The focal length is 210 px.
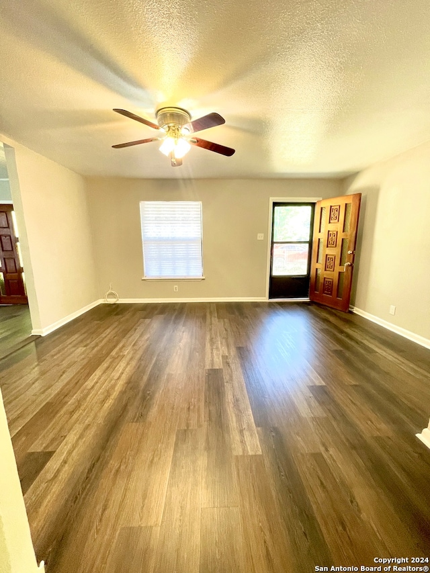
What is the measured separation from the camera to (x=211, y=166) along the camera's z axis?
11.4ft

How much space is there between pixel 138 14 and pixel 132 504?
257cm

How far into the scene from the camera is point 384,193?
3297 millimetres

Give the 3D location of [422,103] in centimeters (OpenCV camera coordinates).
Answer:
(185, -163, 190)

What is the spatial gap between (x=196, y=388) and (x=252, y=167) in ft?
11.3

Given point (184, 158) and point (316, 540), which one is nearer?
point (316, 540)

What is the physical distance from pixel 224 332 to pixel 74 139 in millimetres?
3062

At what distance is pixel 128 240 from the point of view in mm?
4367

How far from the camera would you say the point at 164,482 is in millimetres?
1166

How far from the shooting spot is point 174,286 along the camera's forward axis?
4.56 meters

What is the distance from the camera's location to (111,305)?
441cm

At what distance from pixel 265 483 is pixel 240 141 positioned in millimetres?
3206

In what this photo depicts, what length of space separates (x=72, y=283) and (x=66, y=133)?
232cm

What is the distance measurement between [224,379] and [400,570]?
1.37 m

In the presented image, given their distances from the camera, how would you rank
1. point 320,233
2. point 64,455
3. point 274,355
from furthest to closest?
point 320,233 > point 274,355 > point 64,455

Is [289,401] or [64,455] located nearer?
[64,455]

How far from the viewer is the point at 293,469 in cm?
122

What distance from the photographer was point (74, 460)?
4.24 ft

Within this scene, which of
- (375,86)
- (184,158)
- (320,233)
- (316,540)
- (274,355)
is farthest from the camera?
(320,233)

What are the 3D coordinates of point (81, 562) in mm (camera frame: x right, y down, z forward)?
(-545, 1128, 869)

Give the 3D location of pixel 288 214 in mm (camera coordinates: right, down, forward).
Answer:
(1564, -1528, 4520)

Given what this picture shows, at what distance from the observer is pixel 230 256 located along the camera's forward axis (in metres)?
4.46

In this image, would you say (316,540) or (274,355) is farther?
(274,355)
